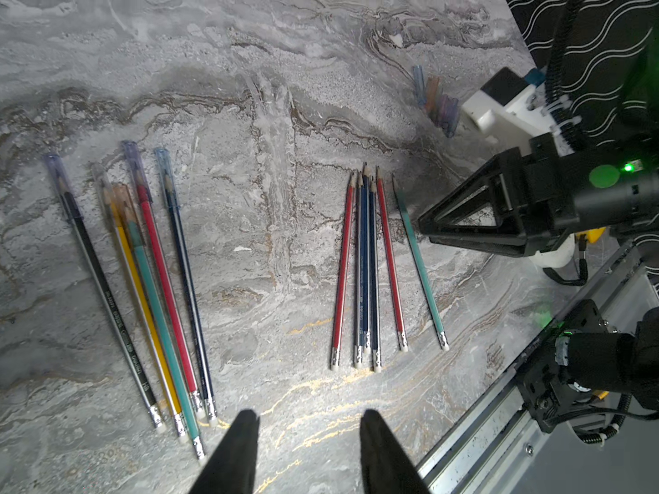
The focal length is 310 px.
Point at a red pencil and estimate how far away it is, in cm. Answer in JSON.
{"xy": [350, 194], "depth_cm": 31.0}
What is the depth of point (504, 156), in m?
0.24
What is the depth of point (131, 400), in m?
0.21
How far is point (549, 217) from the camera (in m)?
0.23
